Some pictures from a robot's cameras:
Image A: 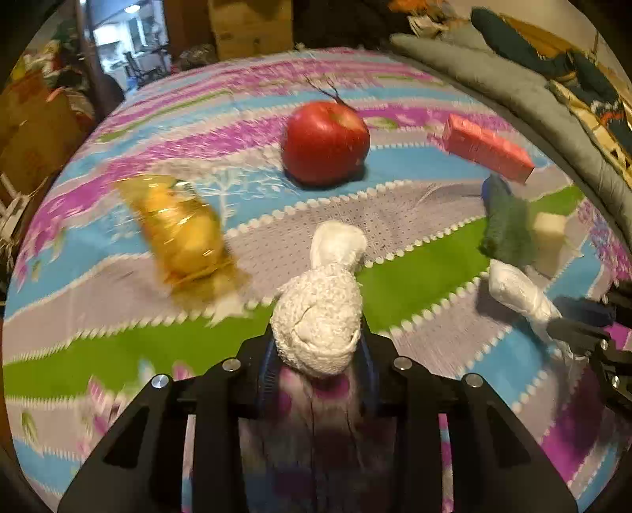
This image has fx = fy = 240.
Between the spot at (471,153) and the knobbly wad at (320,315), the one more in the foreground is the knobbly wad at (320,315).
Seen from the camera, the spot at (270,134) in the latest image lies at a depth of 0.256 metres.
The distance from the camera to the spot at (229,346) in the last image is 0.123 metres.
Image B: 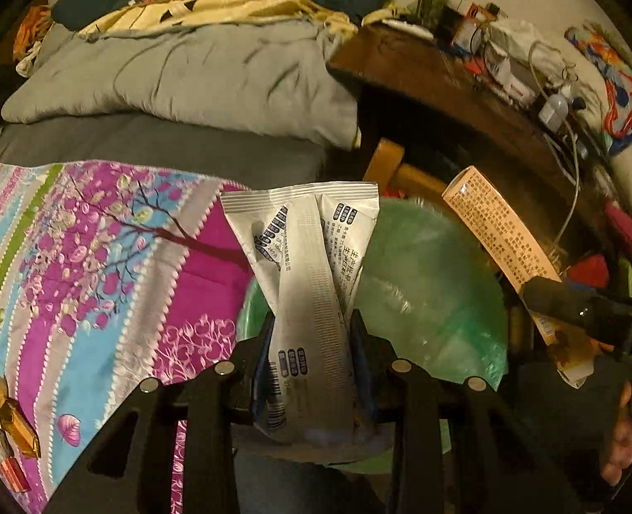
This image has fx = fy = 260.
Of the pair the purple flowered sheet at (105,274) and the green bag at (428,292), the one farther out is the green bag.
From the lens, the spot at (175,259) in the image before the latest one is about 0.133 metres away.
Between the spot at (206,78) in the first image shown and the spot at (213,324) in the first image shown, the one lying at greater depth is the spot at (206,78) in the first image shown.
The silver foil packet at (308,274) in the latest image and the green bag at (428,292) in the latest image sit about 0.241 metres from each other.
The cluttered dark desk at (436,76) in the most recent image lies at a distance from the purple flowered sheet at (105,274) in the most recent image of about 0.567 metres.
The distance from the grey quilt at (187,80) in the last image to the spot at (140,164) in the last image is 0.145 metres.
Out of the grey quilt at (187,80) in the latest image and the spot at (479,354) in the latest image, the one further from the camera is the grey quilt at (187,80) in the latest image.
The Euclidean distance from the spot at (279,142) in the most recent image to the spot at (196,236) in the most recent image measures 0.179 metres.
